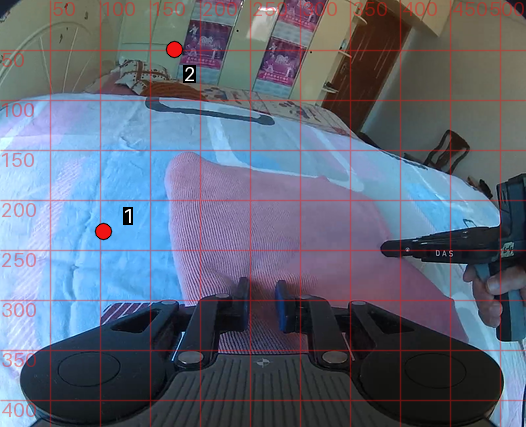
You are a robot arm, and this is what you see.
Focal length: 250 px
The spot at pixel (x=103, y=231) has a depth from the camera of 6.8 inches.
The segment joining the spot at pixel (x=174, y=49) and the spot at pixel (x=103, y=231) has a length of 88.7 inches.
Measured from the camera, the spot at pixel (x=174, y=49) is 64.2 inches away.
